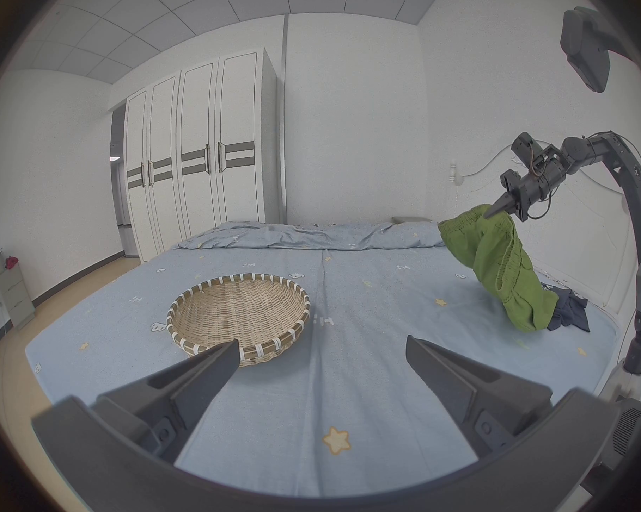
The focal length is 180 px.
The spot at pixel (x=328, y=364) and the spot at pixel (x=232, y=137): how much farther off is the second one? It's 88.2 centimetres deeper.
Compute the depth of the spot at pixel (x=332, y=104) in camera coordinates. That's 150.4 centimetres.
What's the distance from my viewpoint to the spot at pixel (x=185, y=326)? 30.5 centimetres or so.
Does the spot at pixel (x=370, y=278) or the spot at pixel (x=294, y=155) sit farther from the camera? The spot at pixel (x=294, y=155) is further.
